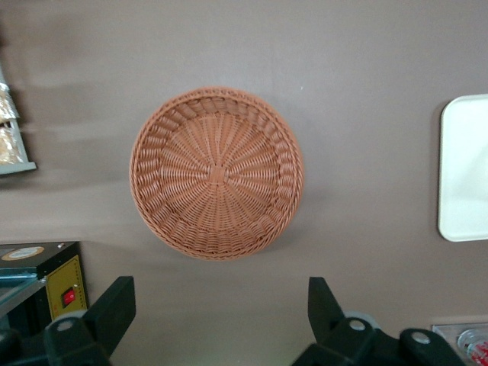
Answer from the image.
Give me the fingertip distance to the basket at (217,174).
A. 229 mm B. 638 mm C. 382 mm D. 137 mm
C.
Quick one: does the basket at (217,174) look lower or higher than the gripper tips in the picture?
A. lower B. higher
B.
